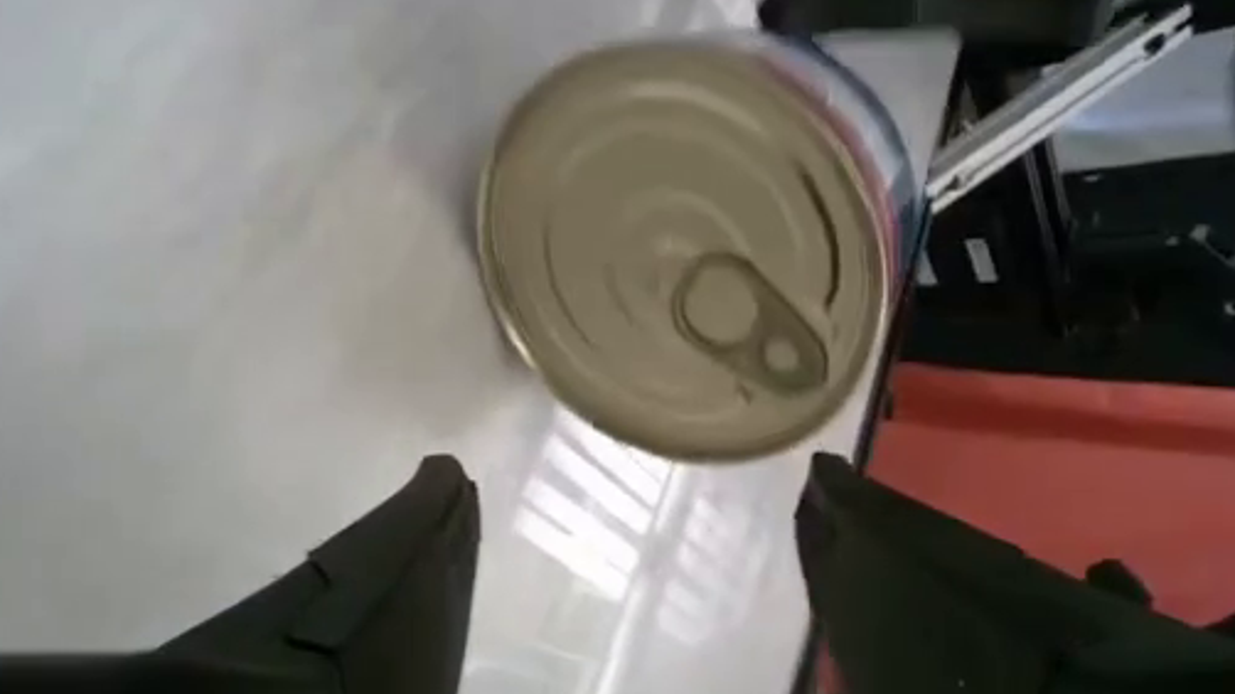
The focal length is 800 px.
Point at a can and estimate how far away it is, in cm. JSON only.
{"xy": [704, 207], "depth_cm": 14.0}
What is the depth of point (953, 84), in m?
0.447
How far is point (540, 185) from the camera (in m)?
0.159
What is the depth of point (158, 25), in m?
0.126
